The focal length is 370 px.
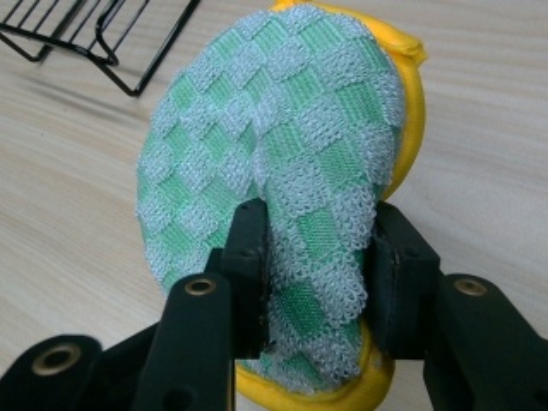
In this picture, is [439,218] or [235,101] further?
[439,218]

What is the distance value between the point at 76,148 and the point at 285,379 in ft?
0.730

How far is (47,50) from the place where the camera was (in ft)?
0.943

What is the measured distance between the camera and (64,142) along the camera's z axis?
0.821 feet

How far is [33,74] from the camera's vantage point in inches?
11.21

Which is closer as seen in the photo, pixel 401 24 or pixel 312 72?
pixel 312 72

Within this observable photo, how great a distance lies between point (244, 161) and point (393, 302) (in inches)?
1.99

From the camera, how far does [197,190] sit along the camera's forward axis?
0.365 feet

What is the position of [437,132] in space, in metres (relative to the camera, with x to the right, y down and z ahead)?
(0.079, -0.035, 0.179)

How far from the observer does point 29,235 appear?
232mm

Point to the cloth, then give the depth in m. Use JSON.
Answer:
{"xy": [286, 161], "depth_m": 0.086}

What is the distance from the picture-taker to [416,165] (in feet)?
0.580

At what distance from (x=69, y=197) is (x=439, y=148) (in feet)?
0.707

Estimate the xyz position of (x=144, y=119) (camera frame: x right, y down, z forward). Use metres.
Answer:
(-0.082, -0.055, 0.237)

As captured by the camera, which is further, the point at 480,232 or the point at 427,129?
the point at 427,129

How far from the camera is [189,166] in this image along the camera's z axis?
0.115 meters

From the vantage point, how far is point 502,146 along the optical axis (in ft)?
0.552

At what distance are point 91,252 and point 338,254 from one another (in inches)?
7.12
